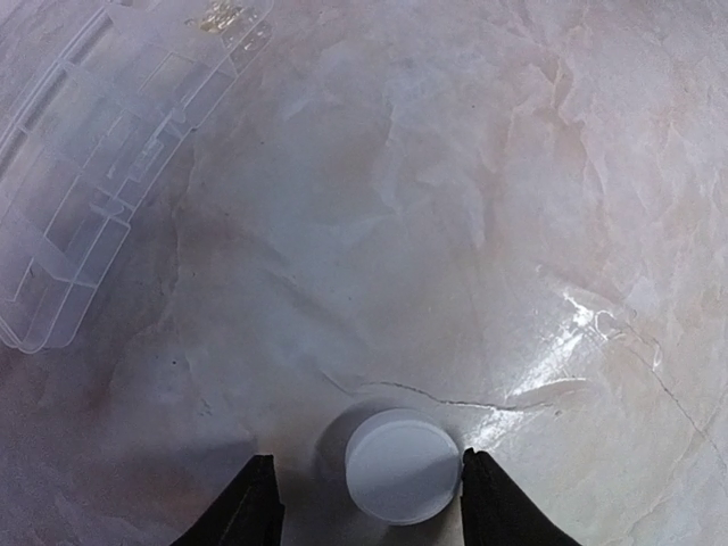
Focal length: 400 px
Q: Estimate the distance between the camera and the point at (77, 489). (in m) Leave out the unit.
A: 0.093
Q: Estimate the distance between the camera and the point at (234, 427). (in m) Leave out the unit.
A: 0.099
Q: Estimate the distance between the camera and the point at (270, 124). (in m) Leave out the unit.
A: 0.111
